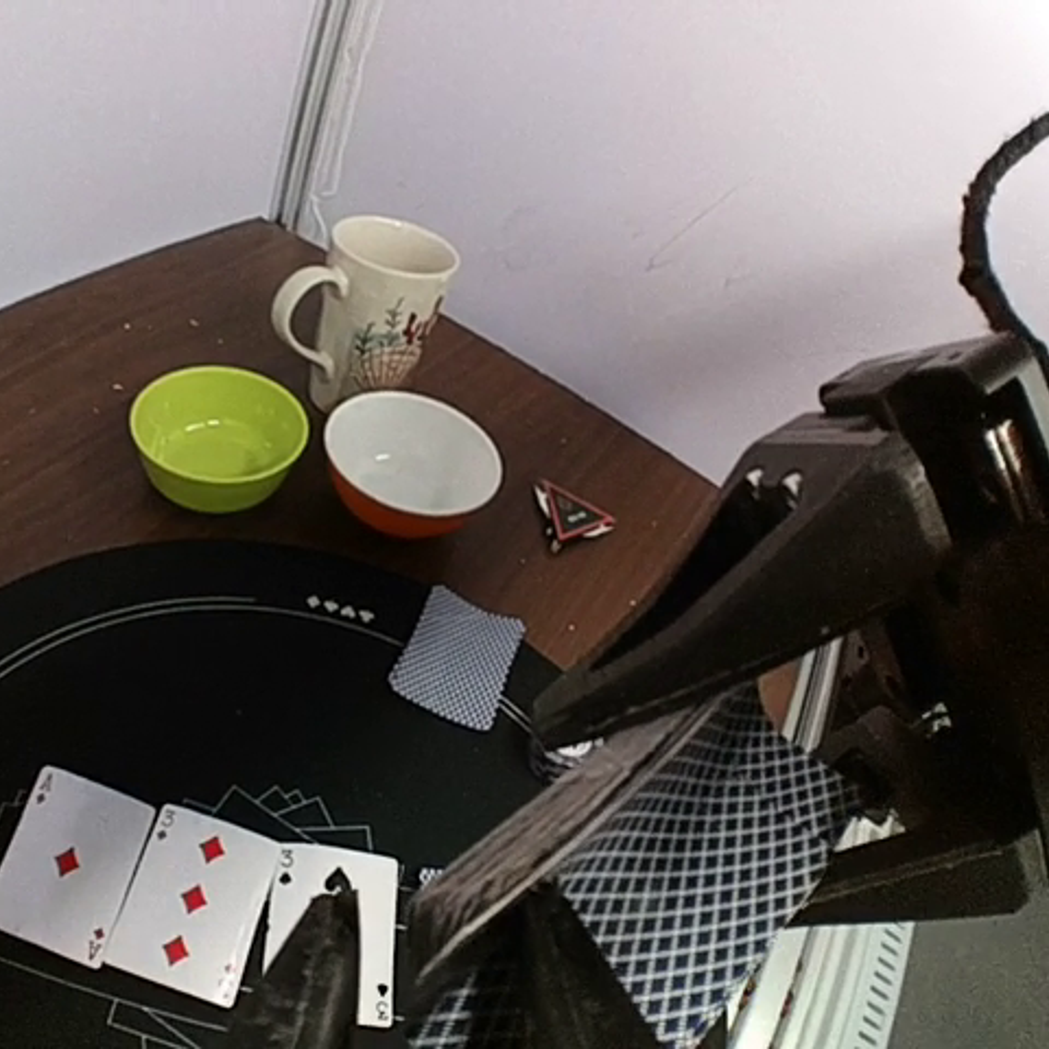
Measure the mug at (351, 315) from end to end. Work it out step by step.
Real span: about 15.4 cm
Edge pixels: (313, 403), (395, 219)
Apparent span = sqrt((395 - 313)^2 + (403 - 219)^2) = 201 px
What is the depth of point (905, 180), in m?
0.470
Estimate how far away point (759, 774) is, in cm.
12.3
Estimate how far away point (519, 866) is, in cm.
8.3
